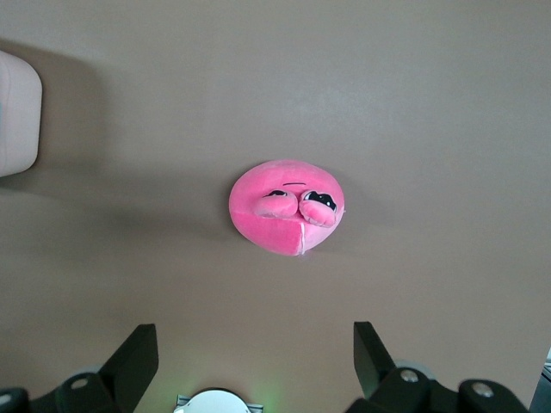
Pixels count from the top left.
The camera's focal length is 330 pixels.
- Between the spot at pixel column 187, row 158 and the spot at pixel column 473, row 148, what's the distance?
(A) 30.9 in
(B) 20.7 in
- (B) 20.7 in
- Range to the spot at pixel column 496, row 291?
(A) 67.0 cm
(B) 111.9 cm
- (A) 67.0 cm
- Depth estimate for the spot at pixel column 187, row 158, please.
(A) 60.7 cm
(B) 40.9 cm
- (A) 60.7 cm
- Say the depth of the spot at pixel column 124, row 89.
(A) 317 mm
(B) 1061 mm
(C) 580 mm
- (C) 580 mm
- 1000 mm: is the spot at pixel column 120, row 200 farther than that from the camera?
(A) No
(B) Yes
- (A) No
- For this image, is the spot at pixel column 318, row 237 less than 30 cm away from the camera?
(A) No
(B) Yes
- (A) No
